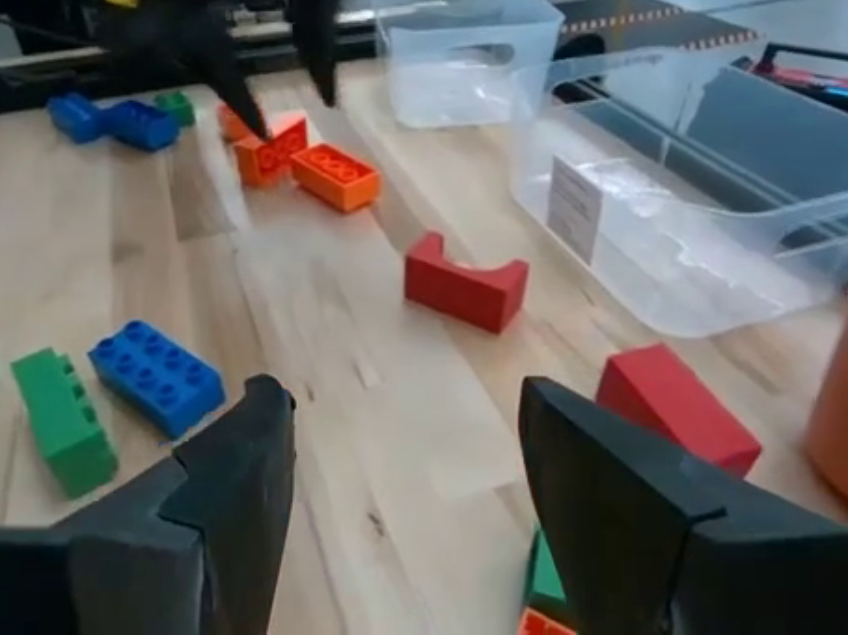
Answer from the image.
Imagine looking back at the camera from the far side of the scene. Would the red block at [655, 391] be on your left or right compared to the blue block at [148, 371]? Left.
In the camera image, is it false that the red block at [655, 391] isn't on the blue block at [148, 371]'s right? Yes.
